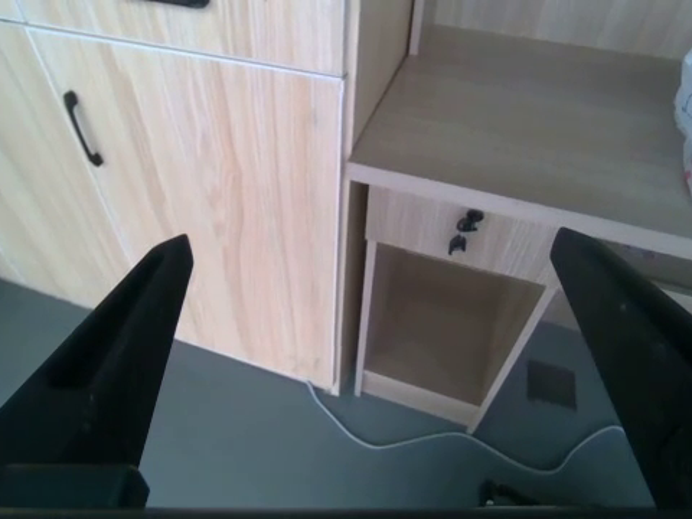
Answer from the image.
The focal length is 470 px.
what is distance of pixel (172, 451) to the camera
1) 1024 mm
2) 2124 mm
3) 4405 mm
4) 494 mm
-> 1) 1024 mm
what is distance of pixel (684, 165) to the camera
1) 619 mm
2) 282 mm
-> 1) 619 mm
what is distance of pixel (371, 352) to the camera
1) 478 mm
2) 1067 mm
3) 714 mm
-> 2) 1067 mm
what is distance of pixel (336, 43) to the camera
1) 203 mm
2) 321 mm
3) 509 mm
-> 3) 509 mm
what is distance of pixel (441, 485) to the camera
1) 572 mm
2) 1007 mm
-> 2) 1007 mm
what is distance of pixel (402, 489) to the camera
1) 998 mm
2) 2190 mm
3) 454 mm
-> 1) 998 mm
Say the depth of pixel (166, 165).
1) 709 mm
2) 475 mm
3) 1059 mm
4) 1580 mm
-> 1) 709 mm
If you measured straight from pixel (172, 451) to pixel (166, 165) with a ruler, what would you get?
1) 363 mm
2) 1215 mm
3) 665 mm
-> 3) 665 mm
